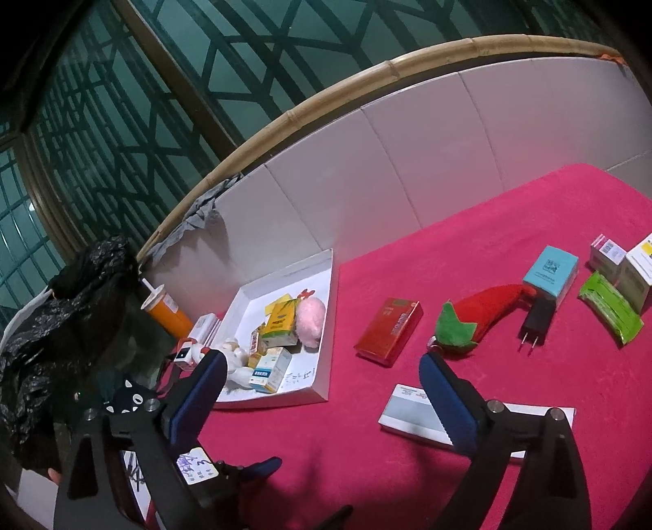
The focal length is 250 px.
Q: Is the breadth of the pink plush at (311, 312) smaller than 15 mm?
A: nope
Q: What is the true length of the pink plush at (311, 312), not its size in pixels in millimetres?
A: 71 mm
